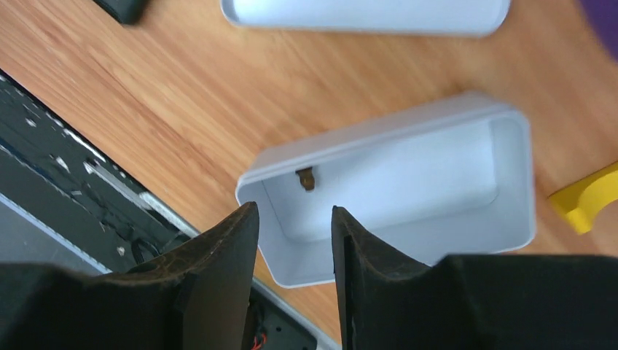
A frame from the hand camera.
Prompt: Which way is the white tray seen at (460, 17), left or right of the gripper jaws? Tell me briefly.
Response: Measured against the claw, the white tray seen at (460, 17) lies right.

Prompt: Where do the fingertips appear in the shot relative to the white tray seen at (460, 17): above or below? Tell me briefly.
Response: In the shot, the fingertips are below the white tray seen at (460, 17).

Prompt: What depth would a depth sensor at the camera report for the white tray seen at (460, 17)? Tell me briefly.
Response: From the viewpoint of this photo, the white tray seen at (460, 17) is 0.209 m away.

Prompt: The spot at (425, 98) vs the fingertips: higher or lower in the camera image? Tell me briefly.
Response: The spot at (425, 98) is higher in the camera image.

